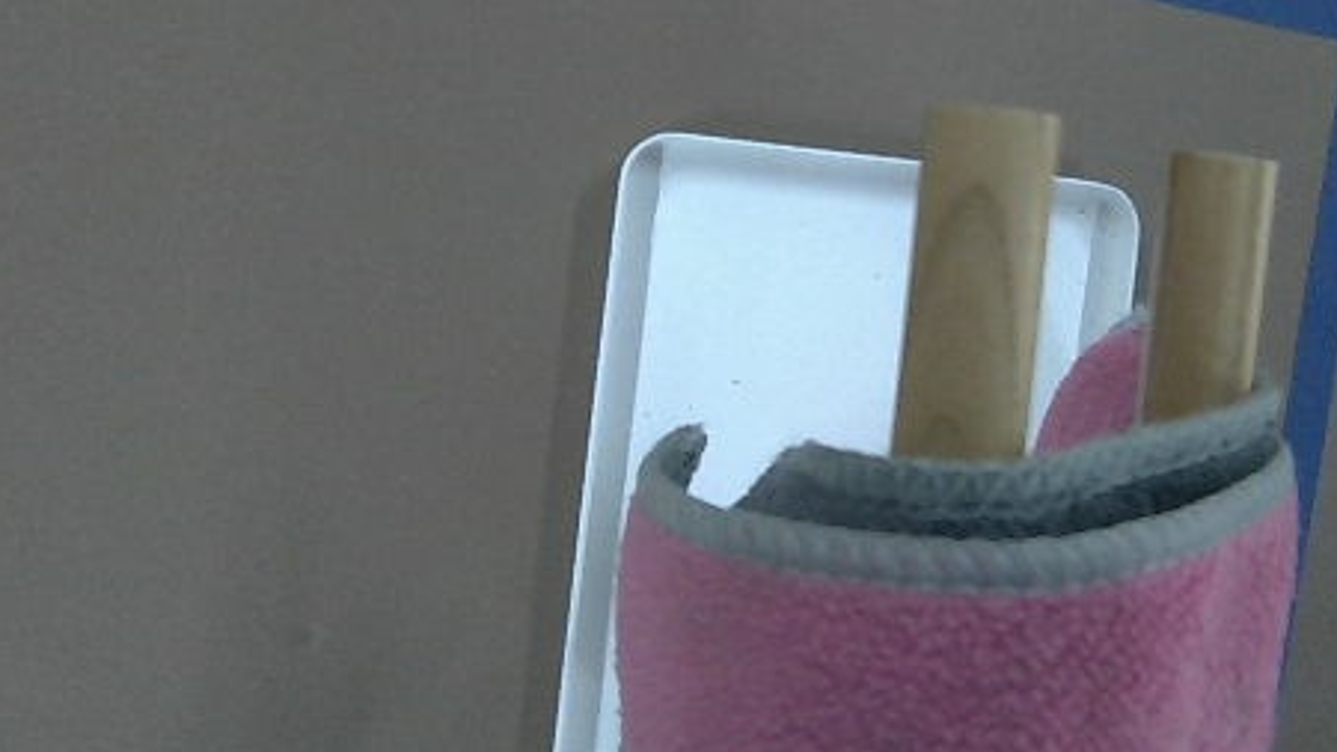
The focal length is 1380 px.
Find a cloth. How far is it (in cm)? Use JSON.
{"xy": [978, 682], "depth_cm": 12.6}
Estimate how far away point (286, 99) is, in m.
0.262
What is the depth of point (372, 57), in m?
0.265
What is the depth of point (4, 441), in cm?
25.4
